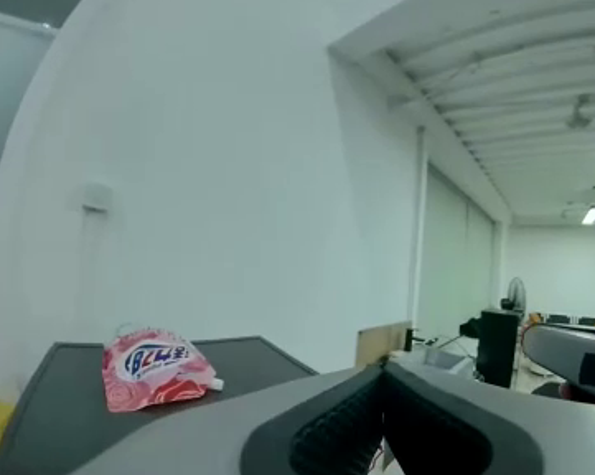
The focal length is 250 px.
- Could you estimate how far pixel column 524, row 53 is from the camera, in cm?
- About 96.2 centimeters from the camera.
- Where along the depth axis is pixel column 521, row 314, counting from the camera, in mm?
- It's 1668 millimeters away.
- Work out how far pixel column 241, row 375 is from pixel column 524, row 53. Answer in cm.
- I'd say 223.1 centimeters.
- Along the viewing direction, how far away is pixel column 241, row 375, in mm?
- 540 millimeters, roughly.
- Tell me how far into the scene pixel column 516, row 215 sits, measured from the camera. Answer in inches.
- Pixel column 516, row 215 sits about 153.9 inches away.
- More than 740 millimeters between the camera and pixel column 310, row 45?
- yes
